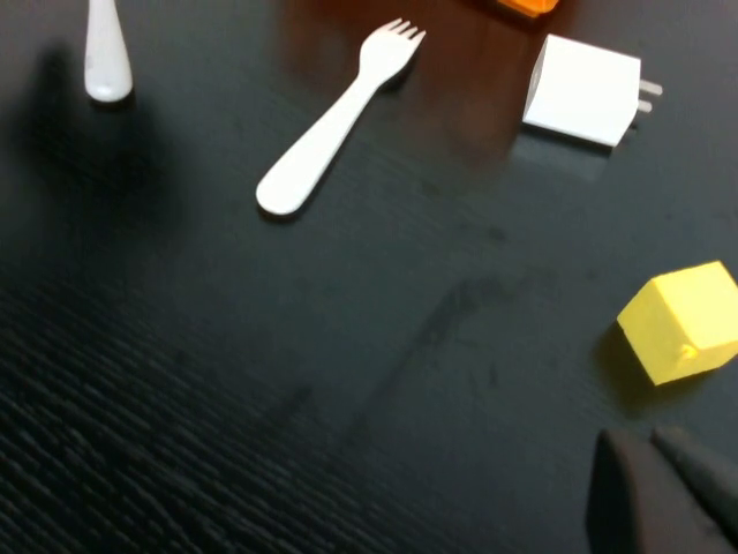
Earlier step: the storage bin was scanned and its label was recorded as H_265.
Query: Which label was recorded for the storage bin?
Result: The label H_265.
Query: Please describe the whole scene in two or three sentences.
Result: A dark surface with a visible grain at the lower left holds a white fork, a white plug adapter with two prongs, and a yellow cube. The end of a white handle and part of an orange object are visible at the top edge. Dark gripper fingers appear at the lower right.
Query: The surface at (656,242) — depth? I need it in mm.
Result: Approximately 357mm
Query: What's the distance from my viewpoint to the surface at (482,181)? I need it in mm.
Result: Approximately 363mm
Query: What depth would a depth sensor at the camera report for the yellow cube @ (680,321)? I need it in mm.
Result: Approximately 289mm
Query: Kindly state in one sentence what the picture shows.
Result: The picture shows several small objects, including a white fork, a white plug adapter and a yellow cube, spread out on a dark surface.
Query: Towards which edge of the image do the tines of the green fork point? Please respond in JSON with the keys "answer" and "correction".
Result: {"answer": "towards the top edge, angled to the right", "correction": "The fork is white, not green."}
